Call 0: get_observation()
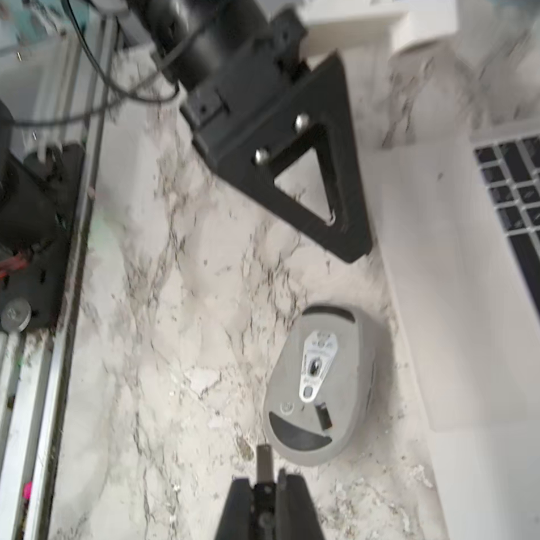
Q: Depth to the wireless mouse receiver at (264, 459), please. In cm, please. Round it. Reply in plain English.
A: Seen from the camera, the wireless mouse receiver at (264, 459) lies at a depth of 11 cm.
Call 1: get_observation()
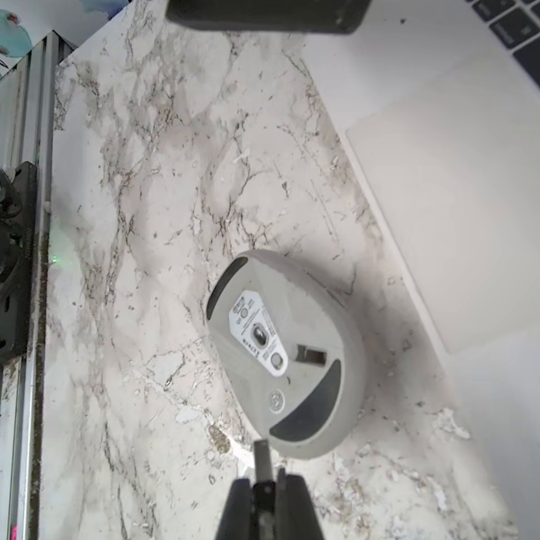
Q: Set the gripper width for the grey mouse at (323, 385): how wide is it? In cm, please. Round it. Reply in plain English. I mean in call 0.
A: For the grey mouse at (323, 385), the width is 7 cm.
